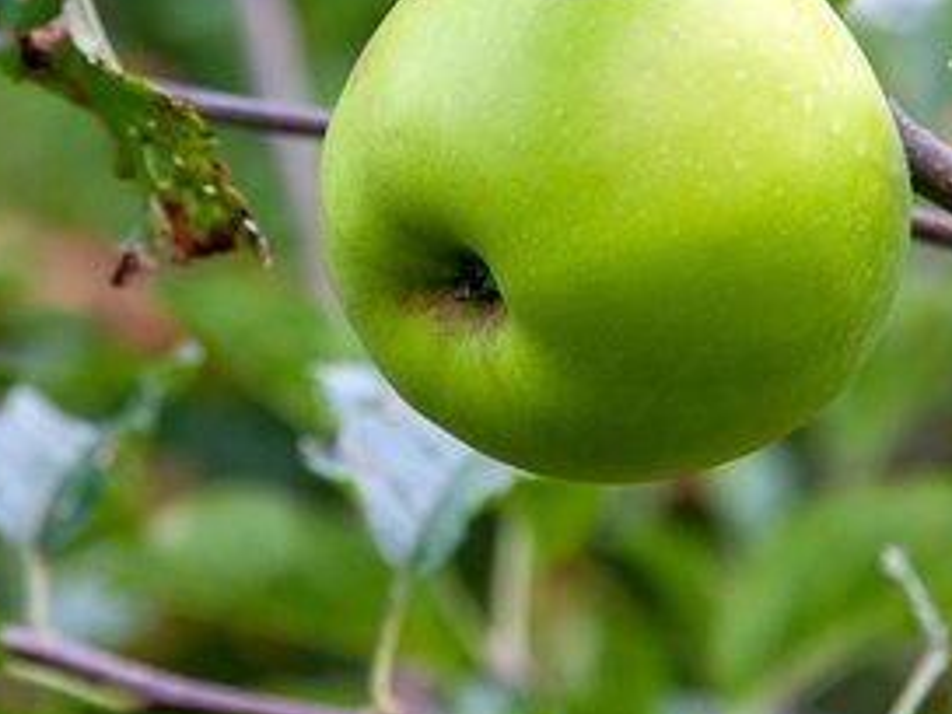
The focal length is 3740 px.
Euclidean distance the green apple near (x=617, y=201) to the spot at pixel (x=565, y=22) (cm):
2.3
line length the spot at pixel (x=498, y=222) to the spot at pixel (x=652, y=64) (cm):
2.6
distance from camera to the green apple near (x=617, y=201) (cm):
43.4
